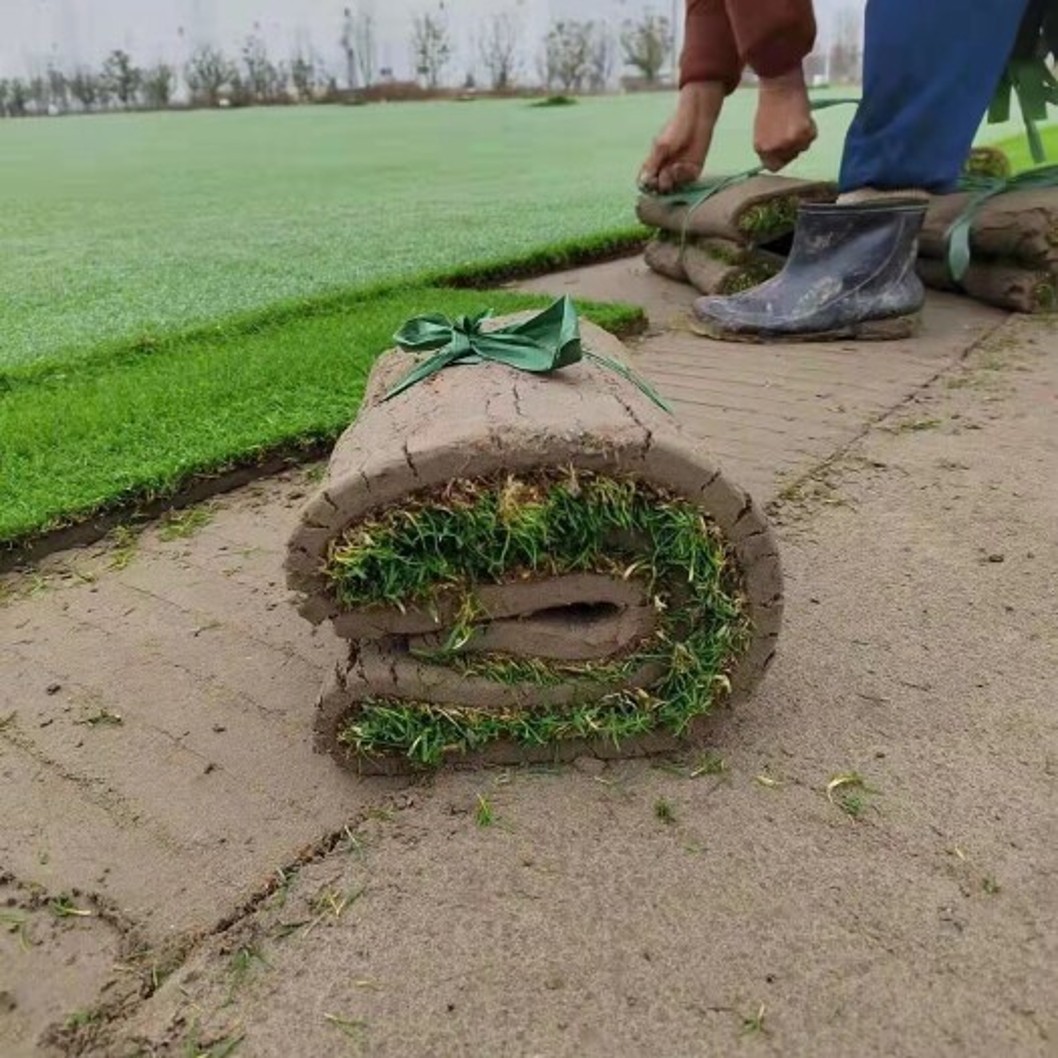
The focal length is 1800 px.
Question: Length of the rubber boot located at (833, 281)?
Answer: 26cm or so.

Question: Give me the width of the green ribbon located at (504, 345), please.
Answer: Best guess: 3cm.

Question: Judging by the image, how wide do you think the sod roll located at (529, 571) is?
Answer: About 28cm, judging by the image.

